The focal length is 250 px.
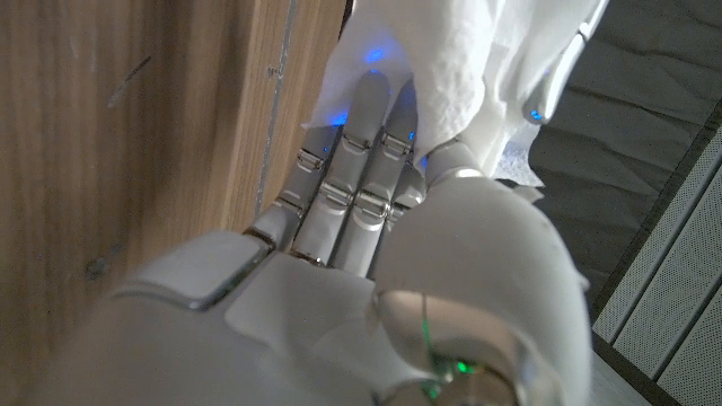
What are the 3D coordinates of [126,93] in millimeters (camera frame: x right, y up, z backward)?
(-131, 60, -138)

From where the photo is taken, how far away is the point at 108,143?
136 mm

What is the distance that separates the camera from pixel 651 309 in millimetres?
1090

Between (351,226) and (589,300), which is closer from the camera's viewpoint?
(351,226)

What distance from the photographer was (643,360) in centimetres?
107.9

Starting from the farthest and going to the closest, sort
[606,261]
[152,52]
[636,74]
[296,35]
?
1. [606,261]
2. [636,74]
3. [296,35]
4. [152,52]

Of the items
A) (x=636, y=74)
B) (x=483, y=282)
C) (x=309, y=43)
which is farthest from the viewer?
(x=636, y=74)

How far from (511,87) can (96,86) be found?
7.53 inches

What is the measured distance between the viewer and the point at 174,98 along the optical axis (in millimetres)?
170

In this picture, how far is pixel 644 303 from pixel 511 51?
161.6 centimetres

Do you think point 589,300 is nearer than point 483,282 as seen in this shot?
No

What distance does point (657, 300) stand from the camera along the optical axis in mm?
1080

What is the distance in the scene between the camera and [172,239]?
0.206 metres

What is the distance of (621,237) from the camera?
2.072 ft

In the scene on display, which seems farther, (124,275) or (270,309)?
(124,275)

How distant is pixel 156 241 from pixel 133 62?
114 millimetres

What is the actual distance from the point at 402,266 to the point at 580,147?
726 mm

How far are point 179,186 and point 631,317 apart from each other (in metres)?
1.708

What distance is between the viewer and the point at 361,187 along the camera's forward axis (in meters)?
0.110

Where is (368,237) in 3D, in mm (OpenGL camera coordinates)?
(1, -10, -107)

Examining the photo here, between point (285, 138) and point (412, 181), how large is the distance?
33.3cm

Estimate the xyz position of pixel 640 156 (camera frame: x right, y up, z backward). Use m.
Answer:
(0.631, 0.118, -0.575)

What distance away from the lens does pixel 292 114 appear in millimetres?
397
